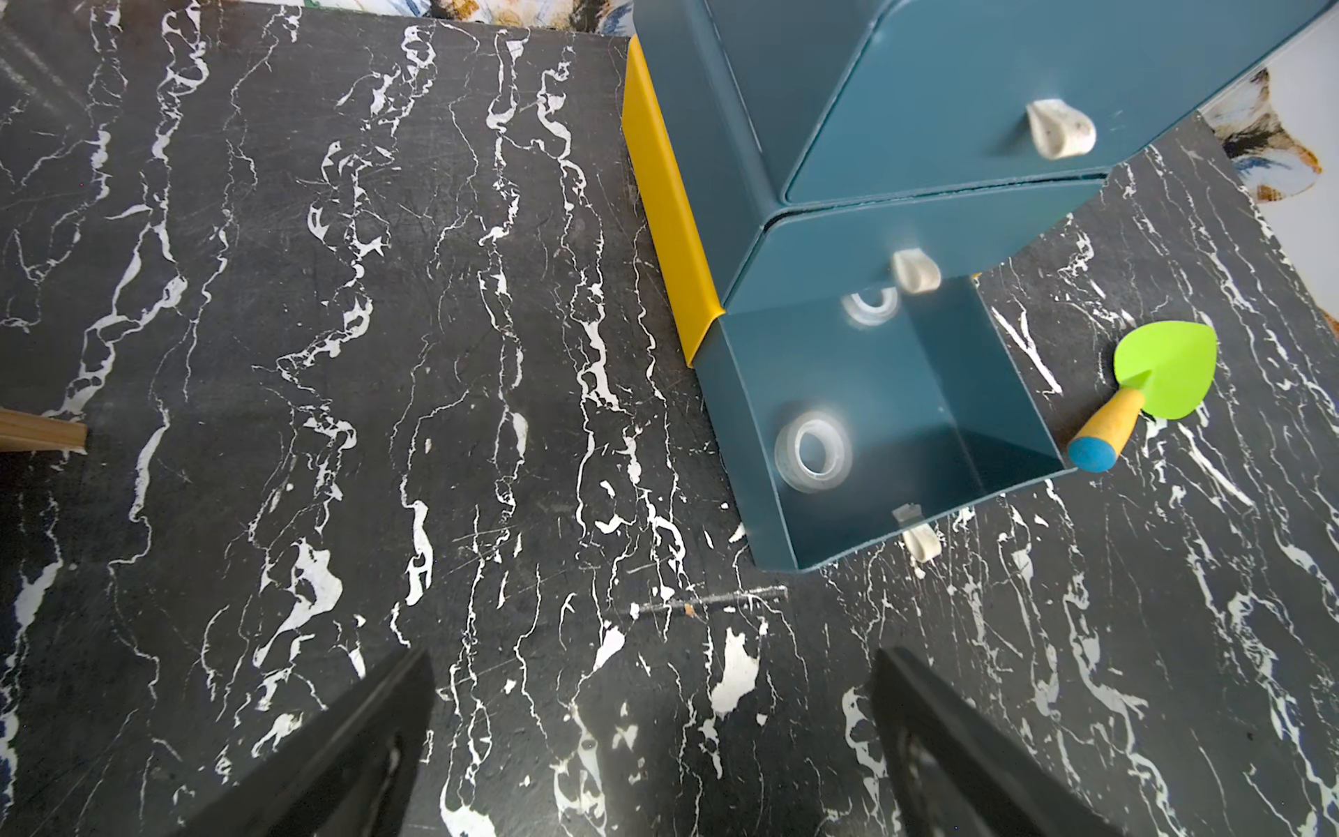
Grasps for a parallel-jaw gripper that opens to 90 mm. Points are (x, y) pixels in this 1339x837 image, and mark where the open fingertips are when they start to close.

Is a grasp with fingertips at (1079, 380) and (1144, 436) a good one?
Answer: Yes

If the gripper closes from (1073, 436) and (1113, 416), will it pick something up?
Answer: No

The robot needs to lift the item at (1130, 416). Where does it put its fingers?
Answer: [[1061, 400], [1120, 458]]

